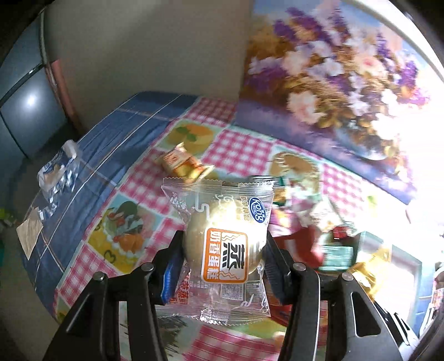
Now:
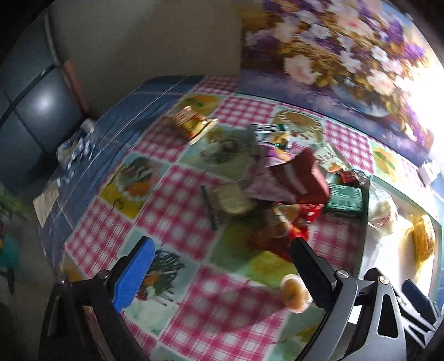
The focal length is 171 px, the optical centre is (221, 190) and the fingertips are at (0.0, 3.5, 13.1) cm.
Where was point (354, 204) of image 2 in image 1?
[344, 263]
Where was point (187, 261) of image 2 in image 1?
[188, 321]
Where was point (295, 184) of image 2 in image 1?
[294, 258]
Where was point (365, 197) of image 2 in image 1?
[354, 253]
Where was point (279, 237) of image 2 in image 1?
[275, 307]
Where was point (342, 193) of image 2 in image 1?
[335, 254]
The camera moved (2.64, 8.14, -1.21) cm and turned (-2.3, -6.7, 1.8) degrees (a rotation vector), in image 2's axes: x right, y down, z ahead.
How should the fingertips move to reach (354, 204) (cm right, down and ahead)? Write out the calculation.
In image 1: (344, 263)
Lens distortion: too large to triangulate
Depth ~ 19.1 cm
Right of the camera ~ 19.3 cm
Down from the camera ~ 2.0 cm
From the fingertips = (right, down, depth) - fingertips = (19.3, 2.0, 19.1) - (0.0, 3.5, 13.1) = (19.3, -1.5, 6.0) cm
Between the fingers? no
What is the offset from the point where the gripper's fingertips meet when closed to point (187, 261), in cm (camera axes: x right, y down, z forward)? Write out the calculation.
In image 1: (188, 321)
Lens distortion: too large to triangulate
Depth ~ 20.4 cm
Right of the camera ~ -4.4 cm
Down from the camera ~ 9.1 cm
From the fingertips = (right, down, depth) - fingertips = (-4.4, 9.1, 20.4) - (0.0, 3.5, 13.1) = (-4.4, 5.6, 7.3) cm
Between the fingers? no
